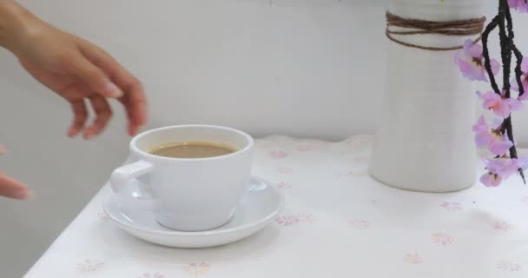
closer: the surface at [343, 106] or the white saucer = white saucer
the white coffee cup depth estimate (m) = 0.808
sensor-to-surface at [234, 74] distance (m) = 1.102
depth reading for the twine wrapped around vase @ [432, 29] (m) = 0.897
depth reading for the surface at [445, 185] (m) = 0.939
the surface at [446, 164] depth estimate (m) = 0.934
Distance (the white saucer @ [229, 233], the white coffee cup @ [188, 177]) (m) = 0.056
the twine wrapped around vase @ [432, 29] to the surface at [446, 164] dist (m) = 0.129
